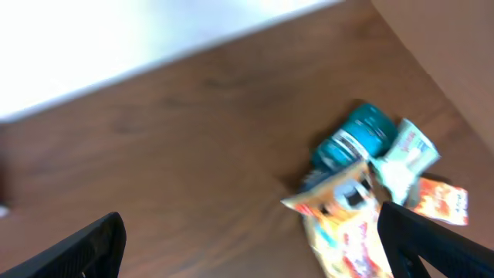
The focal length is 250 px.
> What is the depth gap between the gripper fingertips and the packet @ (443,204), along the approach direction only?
227 mm.
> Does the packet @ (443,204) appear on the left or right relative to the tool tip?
Right.
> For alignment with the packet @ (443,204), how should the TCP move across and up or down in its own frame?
Right by 296 mm / down by 174 mm.
